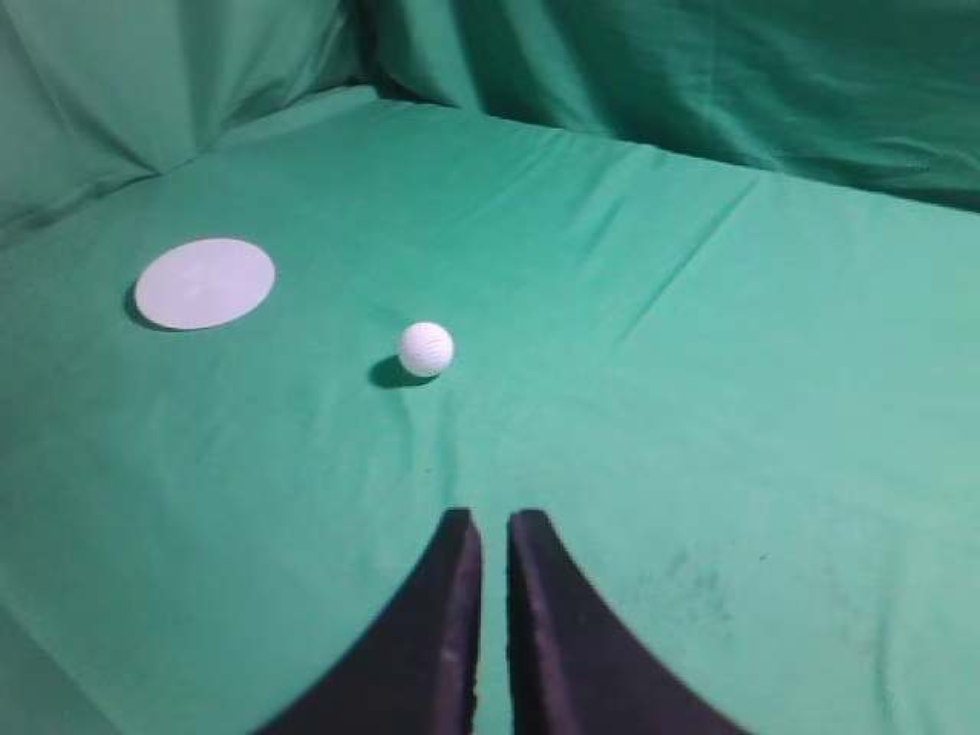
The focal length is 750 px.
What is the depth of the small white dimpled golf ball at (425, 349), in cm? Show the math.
Real span ≈ 3.9 cm
Opposite edges: (398, 349), (454, 349)
Apparent span = 454 − 398 = 56 px
Depth = focal length × real span ÷ apparent span = 750 × 3.9 ÷ 56 = 52.2 cm
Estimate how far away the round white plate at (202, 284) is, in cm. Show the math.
Real span ≈ 11.8 cm
Opposite edges: (136, 295), (273, 272)
Apparent span = √((273 − 136)² + (295 − 272)²) = 139 px
Depth = focal length × real span ÷ apparent span = 750 × 11.8 ÷ 139 = 63.7 cm
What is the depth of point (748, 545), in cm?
41.6
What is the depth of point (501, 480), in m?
0.47
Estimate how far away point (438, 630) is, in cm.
8.0
